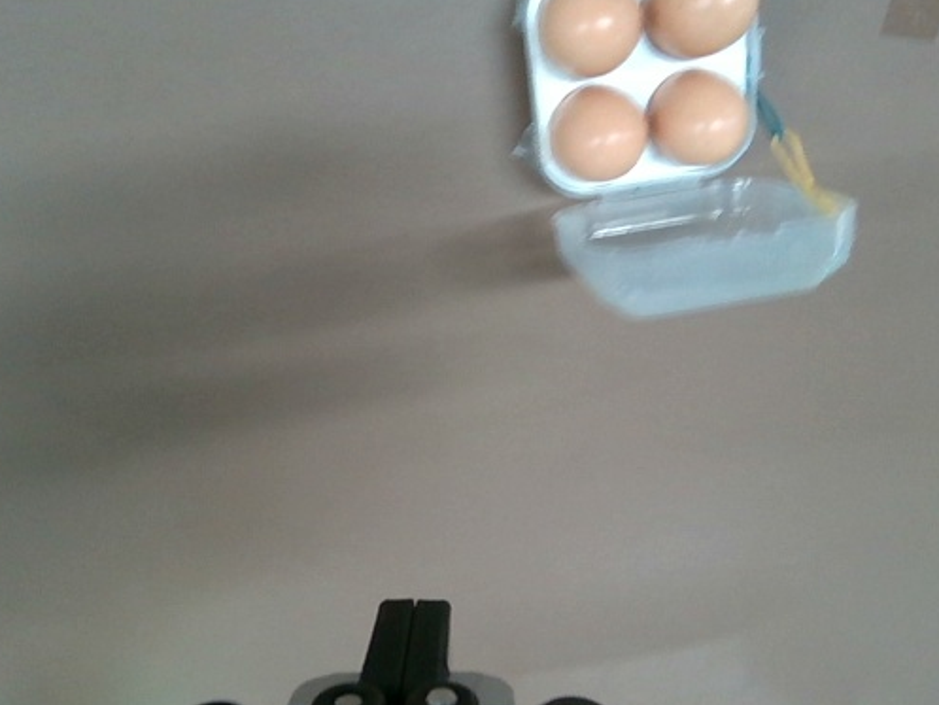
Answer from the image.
Query: Can you estimate how wide the orange-brown egg at 696,110 actually is in inches?
Result: Roughly 1.7 inches.
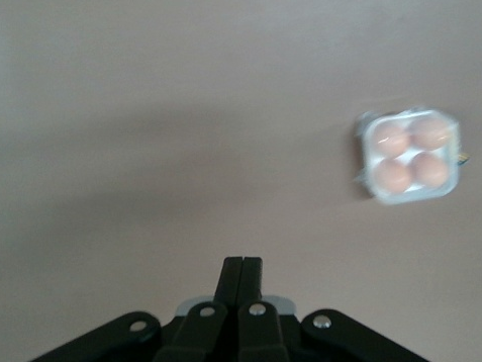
Query: Can you estimate how wide the egg at 391,140 actually is in inches?
Result: Roughly 1.6 inches.
